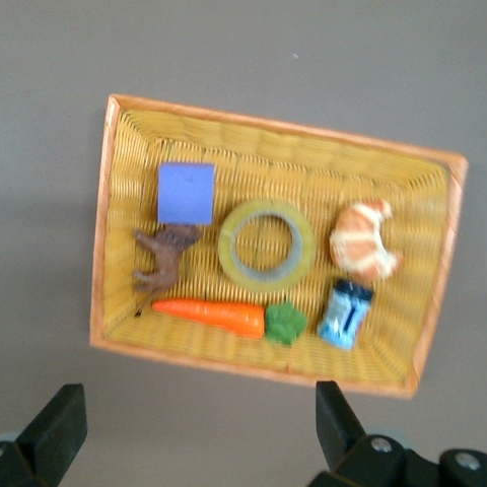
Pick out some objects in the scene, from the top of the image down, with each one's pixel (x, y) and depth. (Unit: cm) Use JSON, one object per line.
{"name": "yellow wicker basket", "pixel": [318, 170], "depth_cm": 47.4}
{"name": "blue cube", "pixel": [186, 190], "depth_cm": 41.6}
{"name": "brown toy animal", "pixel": [168, 245], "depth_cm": 46.0}
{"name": "croissant", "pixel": [356, 247], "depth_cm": 45.3}
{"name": "yellow tape roll", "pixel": [301, 257], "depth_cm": 46.4}
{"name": "blue bottle", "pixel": [349, 302], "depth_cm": 46.2}
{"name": "orange toy carrot", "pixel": [245, 320], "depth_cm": 46.8}

